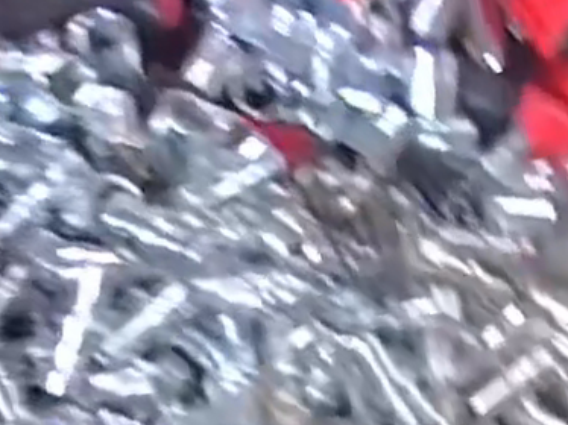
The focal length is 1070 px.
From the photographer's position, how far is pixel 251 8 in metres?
0.574

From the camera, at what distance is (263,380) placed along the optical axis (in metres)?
0.425

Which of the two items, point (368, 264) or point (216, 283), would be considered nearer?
point (216, 283)

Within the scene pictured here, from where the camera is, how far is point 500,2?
623 mm

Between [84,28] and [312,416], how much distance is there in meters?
0.221

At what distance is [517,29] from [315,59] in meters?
0.134

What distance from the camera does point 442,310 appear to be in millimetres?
450

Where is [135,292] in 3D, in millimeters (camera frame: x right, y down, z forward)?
(-59, 32, 436)

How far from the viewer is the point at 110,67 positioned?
0.523 metres

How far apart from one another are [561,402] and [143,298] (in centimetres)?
19.5

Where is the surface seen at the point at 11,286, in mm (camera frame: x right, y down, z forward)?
(-109, 29, 437)

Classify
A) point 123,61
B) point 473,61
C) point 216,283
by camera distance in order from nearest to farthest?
point 216,283, point 123,61, point 473,61

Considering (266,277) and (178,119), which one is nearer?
(266,277)

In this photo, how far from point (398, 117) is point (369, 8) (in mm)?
71

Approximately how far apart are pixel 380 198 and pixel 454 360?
90 mm

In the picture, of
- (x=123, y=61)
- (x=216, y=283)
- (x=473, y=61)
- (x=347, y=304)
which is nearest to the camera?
(x=216, y=283)

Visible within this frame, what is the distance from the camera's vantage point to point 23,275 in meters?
0.439

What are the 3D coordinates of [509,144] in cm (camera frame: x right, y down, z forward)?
(11.9, -3.6, 56.0)

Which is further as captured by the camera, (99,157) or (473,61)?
(473,61)

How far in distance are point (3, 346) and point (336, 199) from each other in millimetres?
158

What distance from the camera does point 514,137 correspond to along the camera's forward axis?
1.839 ft

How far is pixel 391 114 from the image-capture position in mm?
562

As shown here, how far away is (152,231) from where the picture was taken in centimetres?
43.6
